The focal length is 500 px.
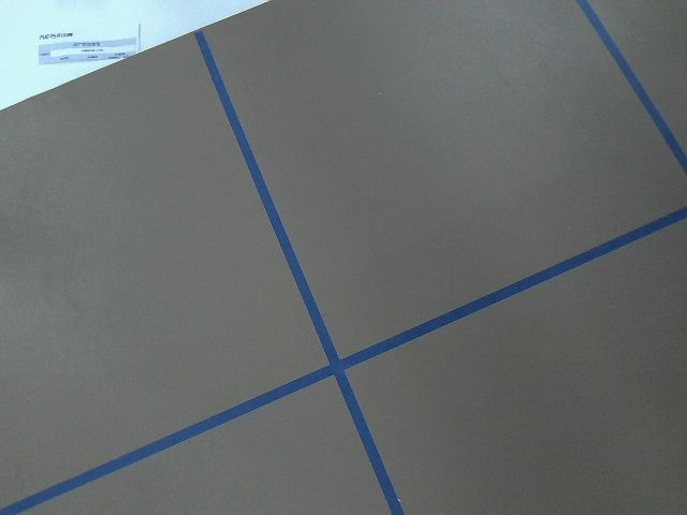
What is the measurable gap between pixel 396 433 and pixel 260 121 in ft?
1.131

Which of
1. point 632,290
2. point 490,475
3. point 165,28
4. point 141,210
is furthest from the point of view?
point 165,28

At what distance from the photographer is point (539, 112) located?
1.705 ft

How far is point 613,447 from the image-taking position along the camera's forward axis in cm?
44.7

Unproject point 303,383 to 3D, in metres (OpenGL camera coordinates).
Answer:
(-0.038, -0.117, -0.472)

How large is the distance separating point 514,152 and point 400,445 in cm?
31.1

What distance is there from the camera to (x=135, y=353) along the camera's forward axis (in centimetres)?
48.4

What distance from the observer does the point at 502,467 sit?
17.64 inches

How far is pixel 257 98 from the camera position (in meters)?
0.537

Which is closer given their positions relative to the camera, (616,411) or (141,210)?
(616,411)

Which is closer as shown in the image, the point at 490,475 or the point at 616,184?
the point at 490,475

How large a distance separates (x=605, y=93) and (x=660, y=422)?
0.329 metres

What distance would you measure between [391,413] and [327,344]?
0.284ft

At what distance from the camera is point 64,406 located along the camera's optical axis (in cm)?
47.6

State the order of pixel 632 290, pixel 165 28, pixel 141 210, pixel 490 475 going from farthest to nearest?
pixel 165 28
pixel 141 210
pixel 632 290
pixel 490 475

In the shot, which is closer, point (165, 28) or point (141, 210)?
point (141, 210)

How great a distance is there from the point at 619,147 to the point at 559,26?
0.494ft

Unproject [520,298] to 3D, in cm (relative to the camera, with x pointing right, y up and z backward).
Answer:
(17.0, -3.8, -48.0)

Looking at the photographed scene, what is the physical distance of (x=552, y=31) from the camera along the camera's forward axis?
1.768 ft

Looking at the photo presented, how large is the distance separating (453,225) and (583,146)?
0.522 ft

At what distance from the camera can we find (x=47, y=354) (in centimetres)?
48.8

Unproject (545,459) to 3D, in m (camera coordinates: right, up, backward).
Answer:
(0.182, -0.180, -0.448)

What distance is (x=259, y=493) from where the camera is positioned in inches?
17.81
